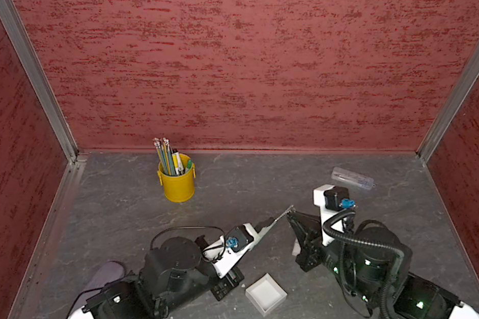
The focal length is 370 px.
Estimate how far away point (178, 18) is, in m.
0.907
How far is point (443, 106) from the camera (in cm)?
111.4
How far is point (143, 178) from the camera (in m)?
1.161
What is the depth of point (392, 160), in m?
1.223
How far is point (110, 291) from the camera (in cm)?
51.1
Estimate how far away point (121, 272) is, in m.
0.931
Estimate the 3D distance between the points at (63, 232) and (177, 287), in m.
0.666
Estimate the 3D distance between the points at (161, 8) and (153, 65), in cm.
16.6
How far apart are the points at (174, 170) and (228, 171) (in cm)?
20.5
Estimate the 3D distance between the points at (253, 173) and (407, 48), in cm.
55.1
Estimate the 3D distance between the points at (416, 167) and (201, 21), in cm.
81.9
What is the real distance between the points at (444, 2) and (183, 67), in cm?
66.7
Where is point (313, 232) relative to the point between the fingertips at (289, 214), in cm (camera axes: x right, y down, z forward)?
2.6, 2.2, -7.8
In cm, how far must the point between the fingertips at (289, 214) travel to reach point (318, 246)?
10.5
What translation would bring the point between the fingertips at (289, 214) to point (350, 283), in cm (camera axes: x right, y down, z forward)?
7.3, 9.4, -12.3
